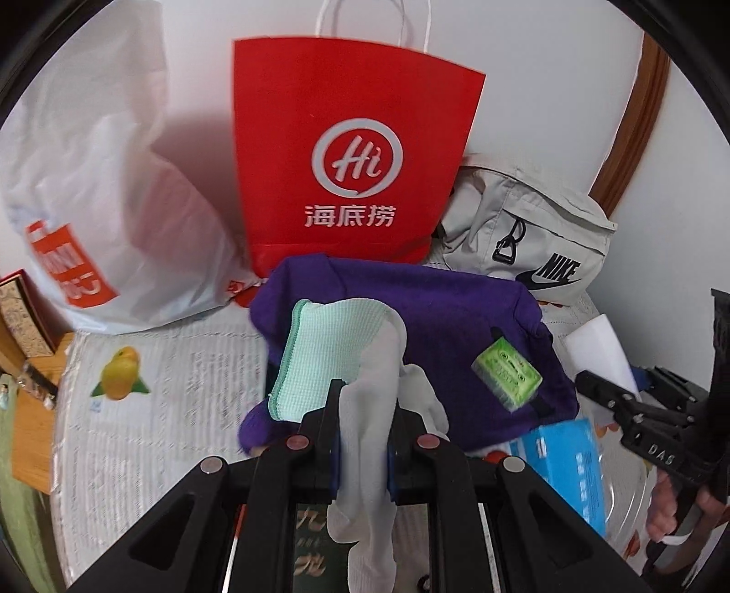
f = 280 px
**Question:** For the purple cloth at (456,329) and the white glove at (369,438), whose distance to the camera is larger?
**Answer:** The purple cloth

